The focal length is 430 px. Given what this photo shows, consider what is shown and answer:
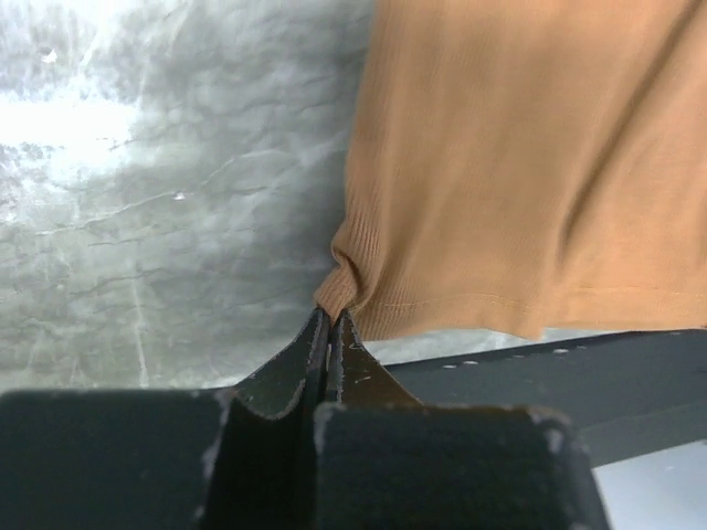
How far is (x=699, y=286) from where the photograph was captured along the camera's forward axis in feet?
0.650

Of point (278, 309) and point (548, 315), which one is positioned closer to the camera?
point (278, 309)

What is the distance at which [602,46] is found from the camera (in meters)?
0.134

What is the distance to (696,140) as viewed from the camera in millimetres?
161

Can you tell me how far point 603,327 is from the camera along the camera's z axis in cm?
19.7

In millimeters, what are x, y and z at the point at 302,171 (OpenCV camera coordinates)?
(-15, -30, 135)

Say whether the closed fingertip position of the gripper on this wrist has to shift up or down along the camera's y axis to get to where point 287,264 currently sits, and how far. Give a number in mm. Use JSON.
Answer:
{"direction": "up", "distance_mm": 19}

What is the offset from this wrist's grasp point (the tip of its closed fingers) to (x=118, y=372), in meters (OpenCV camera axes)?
(-0.078, 0.020, 0.005)

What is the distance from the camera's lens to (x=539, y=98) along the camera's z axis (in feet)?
0.453

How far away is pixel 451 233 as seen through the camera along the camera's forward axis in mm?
154

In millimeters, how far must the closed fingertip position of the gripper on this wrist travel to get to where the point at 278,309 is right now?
23

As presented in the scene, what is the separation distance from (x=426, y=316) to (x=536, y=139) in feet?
0.237

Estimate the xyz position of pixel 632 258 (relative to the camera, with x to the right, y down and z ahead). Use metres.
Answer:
(0.120, -0.004, 0.184)

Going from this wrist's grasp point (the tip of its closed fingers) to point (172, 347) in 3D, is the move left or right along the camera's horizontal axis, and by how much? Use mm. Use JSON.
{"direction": "left", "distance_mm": 59}

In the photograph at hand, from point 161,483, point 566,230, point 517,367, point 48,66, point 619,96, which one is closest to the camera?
point 161,483

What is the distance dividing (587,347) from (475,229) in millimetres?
119

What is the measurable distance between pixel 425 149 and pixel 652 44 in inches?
3.20

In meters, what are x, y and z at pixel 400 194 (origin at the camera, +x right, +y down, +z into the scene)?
(0.016, -0.024, 0.141)

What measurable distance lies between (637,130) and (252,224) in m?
0.137

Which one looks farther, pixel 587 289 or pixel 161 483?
pixel 587 289

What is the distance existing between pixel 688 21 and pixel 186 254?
17.6cm

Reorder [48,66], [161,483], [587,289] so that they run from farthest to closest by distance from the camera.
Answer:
[587,289] → [48,66] → [161,483]

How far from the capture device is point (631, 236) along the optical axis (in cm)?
17.8

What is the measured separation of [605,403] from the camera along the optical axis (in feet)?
0.845

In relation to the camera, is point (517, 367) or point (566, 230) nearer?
point (566, 230)

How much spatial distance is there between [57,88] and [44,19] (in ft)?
0.049

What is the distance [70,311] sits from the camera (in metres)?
0.137
